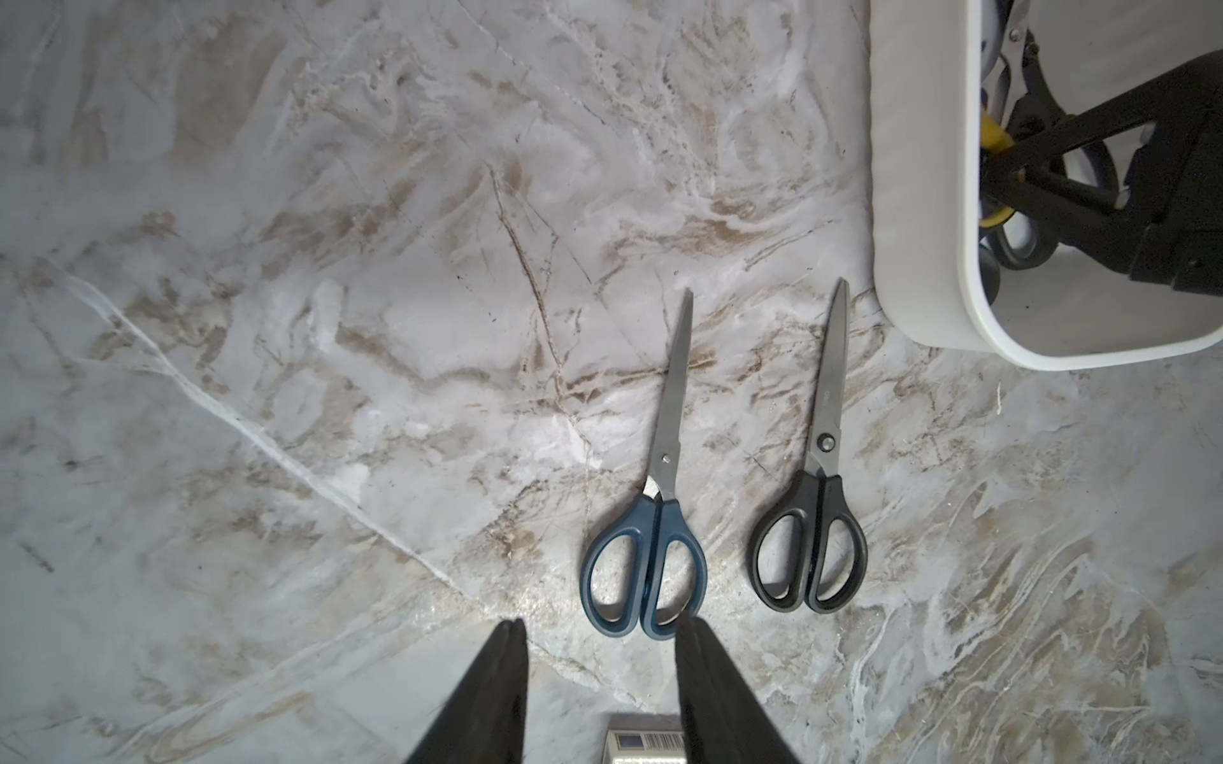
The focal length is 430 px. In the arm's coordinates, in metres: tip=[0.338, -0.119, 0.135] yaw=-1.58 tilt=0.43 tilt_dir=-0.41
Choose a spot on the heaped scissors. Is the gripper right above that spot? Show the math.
Heaped scissors: pixel (651, 523)
Where the gripper would land: (564, 483)
Gap right in the image ≈ 0.043 m
Gap up in the image ≈ -0.020 m
Image right, in the arm's axes = (cos(yaw), sin(yaw)) = (cos(-1.58), sin(-1.58)) = (-0.009, -1.000)
Image up, in the arm's axes = (-sin(yaw), cos(yaw)) = (1.000, -0.009)
Move = gap right × image right + gap up × image up = 0.043 × (-0.009, -1.000) + (-0.020) × (1.000, -0.009) = (-0.020, -0.043) m
Goal = tip + move = (0.338, -0.119) + (-0.020, -0.043) = (0.318, -0.162) m
Length of the move = √((-0.020)² + (-0.043)²) = 0.047 m
Lined up (within 0.02 m)? 0.047 ≥ 0.02, so no
